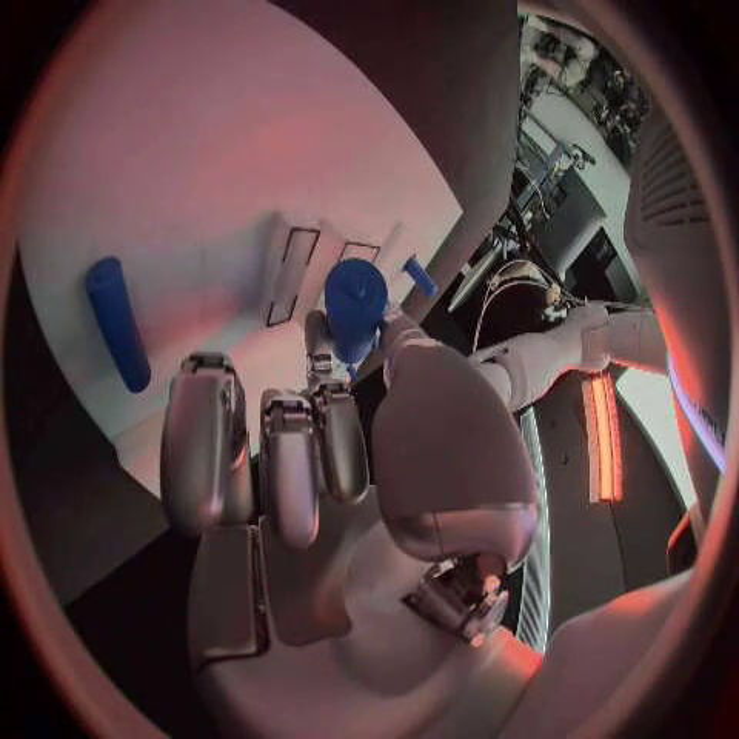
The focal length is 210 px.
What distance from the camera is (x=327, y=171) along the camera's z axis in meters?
0.083

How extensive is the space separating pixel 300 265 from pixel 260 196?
3.8cm

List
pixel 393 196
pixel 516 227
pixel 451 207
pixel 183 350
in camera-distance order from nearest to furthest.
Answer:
1. pixel 183 350
2. pixel 393 196
3. pixel 451 207
4. pixel 516 227

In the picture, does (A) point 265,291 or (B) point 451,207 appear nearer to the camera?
(A) point 265,291

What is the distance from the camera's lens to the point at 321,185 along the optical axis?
87 millimetres

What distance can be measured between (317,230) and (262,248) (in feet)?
0.095

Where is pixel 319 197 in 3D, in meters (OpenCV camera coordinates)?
(-0.023, -0.071, 0.092)

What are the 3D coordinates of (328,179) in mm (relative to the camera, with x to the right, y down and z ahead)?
(-18, -76, 87)

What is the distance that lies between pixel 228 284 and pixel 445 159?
0.607 ft

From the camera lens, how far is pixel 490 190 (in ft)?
0.878

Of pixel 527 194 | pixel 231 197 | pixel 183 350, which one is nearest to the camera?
pixel 231 197

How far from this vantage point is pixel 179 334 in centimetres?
8.0

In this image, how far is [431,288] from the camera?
0.713 feet

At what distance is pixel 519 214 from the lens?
557 millimetres

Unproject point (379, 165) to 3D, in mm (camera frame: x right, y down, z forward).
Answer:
(9, -96, 100)

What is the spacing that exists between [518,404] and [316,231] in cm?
40.8

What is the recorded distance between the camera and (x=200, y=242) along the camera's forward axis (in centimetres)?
6.3

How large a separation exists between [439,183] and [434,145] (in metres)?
0.044

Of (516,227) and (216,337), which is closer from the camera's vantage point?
(216,337)

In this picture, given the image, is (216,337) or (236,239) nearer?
(236,239)

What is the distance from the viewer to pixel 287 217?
0.088 meters

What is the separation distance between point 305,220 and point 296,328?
0.082m

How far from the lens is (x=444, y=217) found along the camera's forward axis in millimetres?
220
